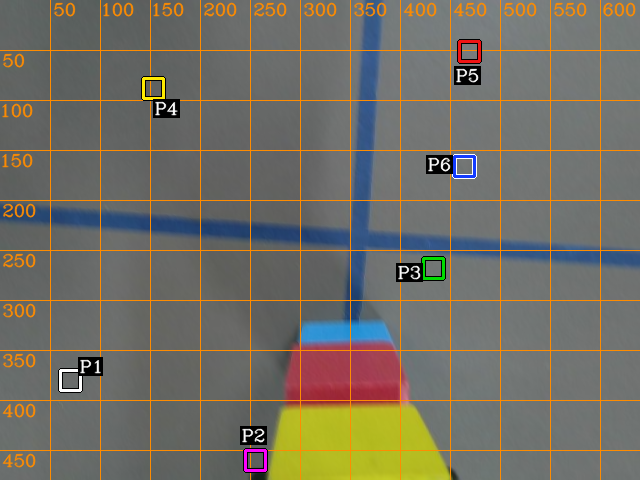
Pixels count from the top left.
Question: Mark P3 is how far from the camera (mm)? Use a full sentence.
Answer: From the lens, mark P3 is about 275 mm away.

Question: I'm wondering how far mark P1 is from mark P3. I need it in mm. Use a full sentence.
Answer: Between mark P3 and mark P1, the distance is 233 mm.

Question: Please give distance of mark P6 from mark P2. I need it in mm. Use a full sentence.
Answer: The 3D distance between mark P6 and mark P2 comes to 221 mm.

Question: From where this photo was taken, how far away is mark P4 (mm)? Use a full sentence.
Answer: The photo places mark P4 at a depth of 264 mm.

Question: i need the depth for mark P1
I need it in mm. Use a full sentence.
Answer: The depth at mark P1 is 287 mm.

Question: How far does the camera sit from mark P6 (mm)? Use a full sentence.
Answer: Mark P6 lies at roughly 267 mm from the camera.

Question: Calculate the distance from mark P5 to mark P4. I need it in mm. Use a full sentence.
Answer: The distance of mark P5 from mark P4 is about 179 mm.

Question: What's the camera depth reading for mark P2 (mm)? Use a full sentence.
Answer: Mark P2 lies at roughly 292 mm from the camera.

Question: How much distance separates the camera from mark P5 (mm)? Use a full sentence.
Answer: Measured from the camera, mark P5 is 259 mm away.

